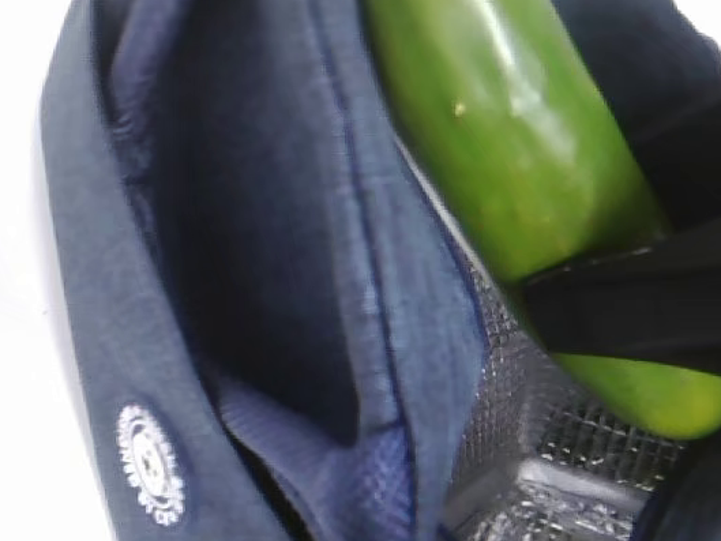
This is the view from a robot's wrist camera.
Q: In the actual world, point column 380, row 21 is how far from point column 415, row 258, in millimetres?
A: Just about 40 millimetres.
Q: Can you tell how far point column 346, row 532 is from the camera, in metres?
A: Depth: 0.104 metres.
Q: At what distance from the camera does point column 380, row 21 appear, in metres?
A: Its depth is about 0.111 metres.
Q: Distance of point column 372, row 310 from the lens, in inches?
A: Depth: 4.0 inches.
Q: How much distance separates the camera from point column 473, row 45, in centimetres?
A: The camera is 10.9 centimetres from point column 473, row 45.
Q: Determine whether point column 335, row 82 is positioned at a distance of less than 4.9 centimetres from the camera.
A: no
